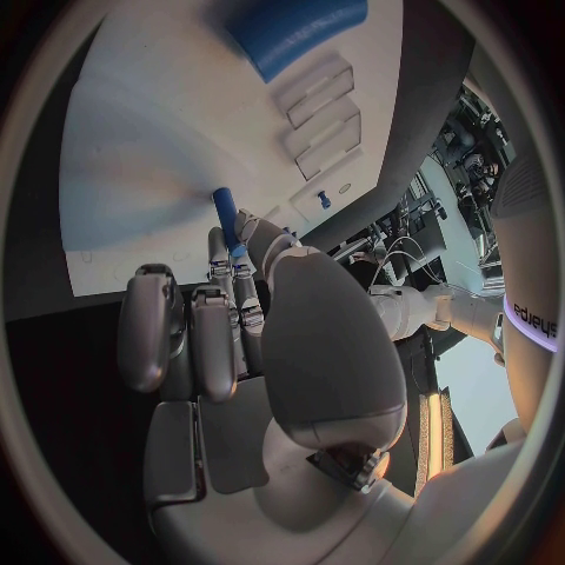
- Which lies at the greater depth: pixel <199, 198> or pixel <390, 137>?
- Pixel <390, 137>.
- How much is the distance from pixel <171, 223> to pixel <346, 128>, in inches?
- Approximately 6.7 in.
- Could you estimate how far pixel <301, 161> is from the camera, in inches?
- Close to 4.7 in.
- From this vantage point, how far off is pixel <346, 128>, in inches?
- Somewhere near 4.0 in.
